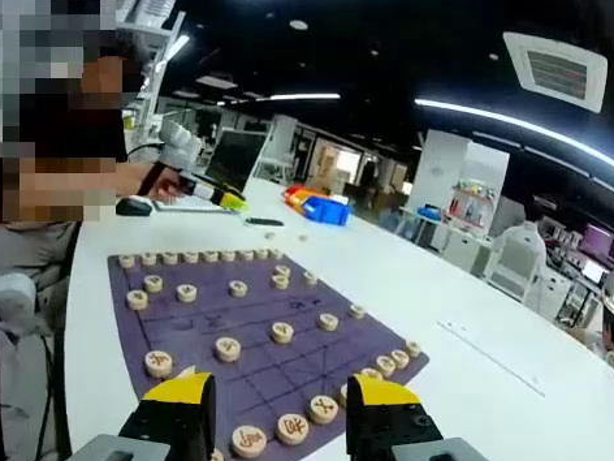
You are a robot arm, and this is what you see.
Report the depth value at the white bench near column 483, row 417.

0.8 ft

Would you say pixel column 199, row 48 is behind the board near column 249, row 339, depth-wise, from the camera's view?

yes

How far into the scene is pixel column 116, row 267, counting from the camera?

1.1 ft

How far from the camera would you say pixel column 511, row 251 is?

6.8 ft

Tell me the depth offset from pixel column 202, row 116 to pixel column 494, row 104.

-8.6 ft

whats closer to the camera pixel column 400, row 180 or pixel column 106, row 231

pixel column 106, row 231

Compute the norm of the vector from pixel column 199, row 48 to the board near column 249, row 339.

16.2 ft

